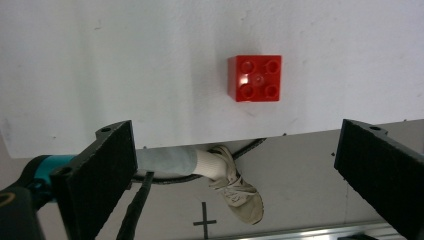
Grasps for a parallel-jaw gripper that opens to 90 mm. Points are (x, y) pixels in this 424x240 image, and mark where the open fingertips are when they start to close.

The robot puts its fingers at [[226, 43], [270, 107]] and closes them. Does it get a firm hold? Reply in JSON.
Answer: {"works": true}

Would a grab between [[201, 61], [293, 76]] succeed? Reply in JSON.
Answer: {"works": true}

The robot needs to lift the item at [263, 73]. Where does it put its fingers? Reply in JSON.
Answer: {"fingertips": [[248, 30], [249, 121]]}

